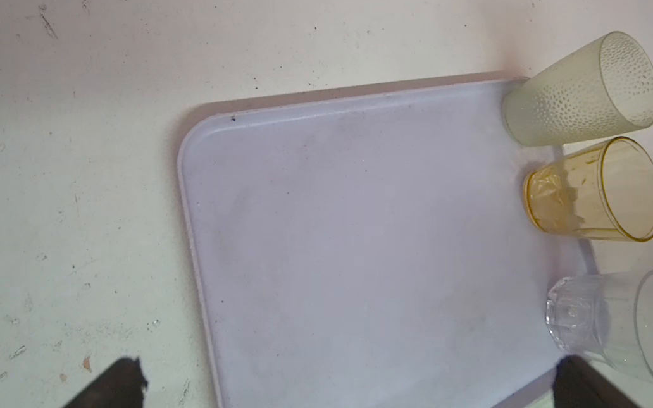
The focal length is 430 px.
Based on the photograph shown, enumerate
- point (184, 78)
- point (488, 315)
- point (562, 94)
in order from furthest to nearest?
1. point (488, 315)
2. point (562, 94)
3. point (184, 78)

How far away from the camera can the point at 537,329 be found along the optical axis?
1.330 feet

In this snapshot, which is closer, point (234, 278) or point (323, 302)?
point (234, 278)

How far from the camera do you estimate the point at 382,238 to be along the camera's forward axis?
0.35m

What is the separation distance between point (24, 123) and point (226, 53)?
0.13m

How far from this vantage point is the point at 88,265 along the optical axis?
0.27 metres

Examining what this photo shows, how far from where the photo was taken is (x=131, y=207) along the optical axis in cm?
28.1

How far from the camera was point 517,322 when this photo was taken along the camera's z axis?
39.7 centimetres

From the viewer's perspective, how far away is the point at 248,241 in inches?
12.05

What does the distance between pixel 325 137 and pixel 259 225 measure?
84 millimetres

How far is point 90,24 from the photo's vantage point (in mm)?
280

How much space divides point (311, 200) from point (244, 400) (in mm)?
131

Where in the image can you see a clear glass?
(617,325)

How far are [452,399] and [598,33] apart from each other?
1.496 ft

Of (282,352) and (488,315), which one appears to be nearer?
(282,352)

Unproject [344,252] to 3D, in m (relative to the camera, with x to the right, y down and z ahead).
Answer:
(0.015, 0.033, 0.334)

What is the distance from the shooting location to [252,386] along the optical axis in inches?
11.77

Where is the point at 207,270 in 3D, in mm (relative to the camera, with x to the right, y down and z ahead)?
(-78, 39, 294)
